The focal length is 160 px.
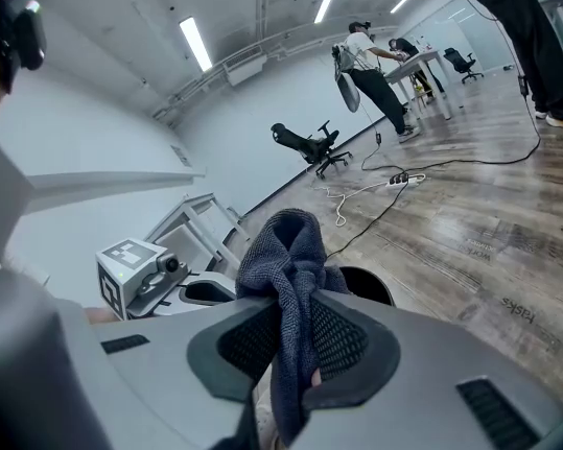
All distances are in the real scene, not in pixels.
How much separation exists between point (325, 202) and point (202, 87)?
3223 mm

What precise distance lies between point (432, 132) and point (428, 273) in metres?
1.579

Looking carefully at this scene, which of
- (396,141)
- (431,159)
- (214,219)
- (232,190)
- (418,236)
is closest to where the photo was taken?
(418,236)

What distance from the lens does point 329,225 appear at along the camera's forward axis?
103.2cm

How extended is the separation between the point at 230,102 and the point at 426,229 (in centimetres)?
392.7

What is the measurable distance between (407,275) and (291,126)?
11.579 feet

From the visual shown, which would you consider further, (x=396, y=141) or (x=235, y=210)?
(x=235, y=210)

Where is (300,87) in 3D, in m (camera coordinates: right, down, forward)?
(0.360, -3.055, 2.781)

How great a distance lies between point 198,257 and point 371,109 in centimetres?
458.2

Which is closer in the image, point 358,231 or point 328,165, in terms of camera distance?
point 358,231

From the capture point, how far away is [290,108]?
9.641ft

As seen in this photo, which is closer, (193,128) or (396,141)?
(396,141)

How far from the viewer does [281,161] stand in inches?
131.03

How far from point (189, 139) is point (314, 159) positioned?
9.413ft

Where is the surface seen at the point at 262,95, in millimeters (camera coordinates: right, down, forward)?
(-461, -2786, 2817)

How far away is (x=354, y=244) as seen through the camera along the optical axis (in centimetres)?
72.1

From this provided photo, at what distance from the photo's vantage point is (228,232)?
3.026 meters

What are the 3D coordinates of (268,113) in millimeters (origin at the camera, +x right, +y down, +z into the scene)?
(-310, -2398, 2961)

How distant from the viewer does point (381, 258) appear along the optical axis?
548 millimetres

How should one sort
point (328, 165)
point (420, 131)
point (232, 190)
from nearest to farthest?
1. point (420, 131)
2. point (328, 165)
3. point (232, 190)

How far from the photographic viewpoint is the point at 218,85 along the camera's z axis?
2.643m

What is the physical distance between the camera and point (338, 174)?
1.817 meters

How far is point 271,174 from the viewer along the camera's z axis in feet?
11.201
